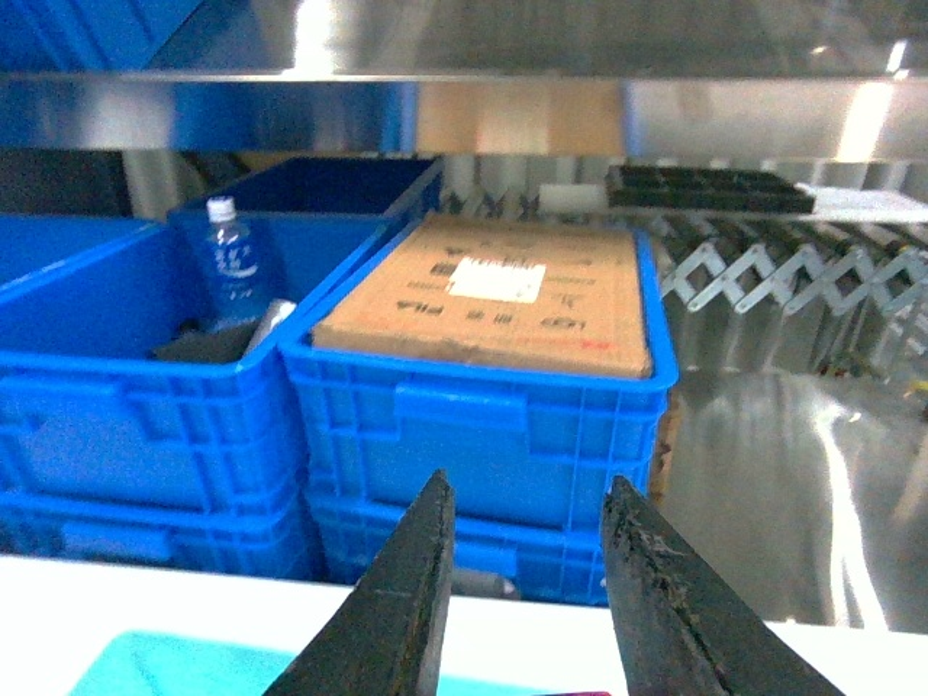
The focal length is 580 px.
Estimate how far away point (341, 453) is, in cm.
50.6
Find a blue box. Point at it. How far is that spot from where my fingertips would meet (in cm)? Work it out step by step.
Where the fingertips would meet: pixel (522, 493), depth ≈ 10.1 cm
Blue box: pixel (529, 442), depth ≈ 46.2 cm
Ahead = object depth − fingertip depth = 46.2 − 10.1 = 36.1 cm
Right of the fingertips ≈ 3.8 cm
Down from the fingertips ≈ 4.2 cm
Straight-line distance = √(ahead² + right² + down²) = √(36.1² + 3.8² + 4.2²) = 36.5 cm
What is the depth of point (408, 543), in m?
0.080
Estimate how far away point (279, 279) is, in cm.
82.2
